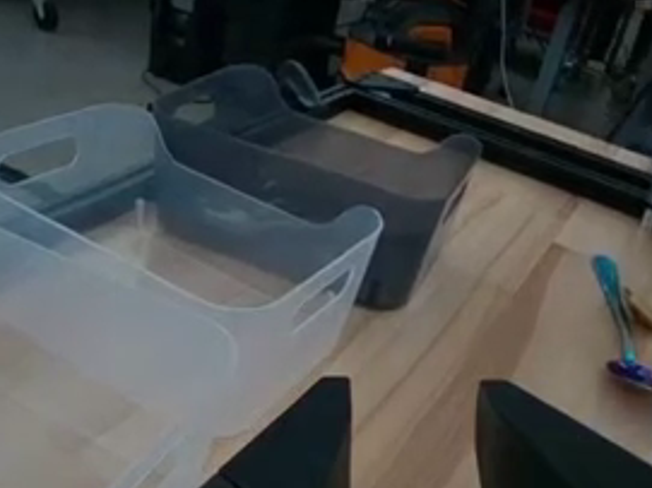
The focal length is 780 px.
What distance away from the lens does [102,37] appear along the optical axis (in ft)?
11.660

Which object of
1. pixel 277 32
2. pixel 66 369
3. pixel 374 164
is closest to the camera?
pixel 66 369

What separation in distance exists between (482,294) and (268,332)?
8.62 inches

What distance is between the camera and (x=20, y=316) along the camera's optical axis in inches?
15.36

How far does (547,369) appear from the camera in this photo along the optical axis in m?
0.460

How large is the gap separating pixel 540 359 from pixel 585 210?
26.1 centimetres

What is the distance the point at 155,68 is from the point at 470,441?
3.088 meters

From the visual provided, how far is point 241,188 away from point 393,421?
0.594 ft

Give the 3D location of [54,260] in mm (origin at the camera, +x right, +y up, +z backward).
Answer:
(-122, -8, -354)

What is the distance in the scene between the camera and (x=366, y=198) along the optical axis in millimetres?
455

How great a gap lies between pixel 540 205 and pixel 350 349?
303 mm

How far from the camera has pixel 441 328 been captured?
47.8 centimetres

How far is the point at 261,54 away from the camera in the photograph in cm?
301.9

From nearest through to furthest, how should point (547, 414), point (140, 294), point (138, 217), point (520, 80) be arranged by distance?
point (547, 414) → point (140, 294) → point (138, 217) → point (520, 80)

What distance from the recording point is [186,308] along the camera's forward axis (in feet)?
1.076

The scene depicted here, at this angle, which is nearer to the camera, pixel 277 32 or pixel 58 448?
pixel 58 448

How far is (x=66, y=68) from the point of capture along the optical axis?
3150 mm

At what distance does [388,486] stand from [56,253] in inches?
7.24

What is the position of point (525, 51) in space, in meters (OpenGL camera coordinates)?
(0.843, 0.807, -3.300)

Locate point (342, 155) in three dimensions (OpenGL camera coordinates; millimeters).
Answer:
(13, 66, -591)

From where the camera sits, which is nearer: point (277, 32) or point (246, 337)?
point (246, 337)

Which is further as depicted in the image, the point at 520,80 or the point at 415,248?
the point at 520,80

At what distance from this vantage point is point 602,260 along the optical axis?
0.595 meters
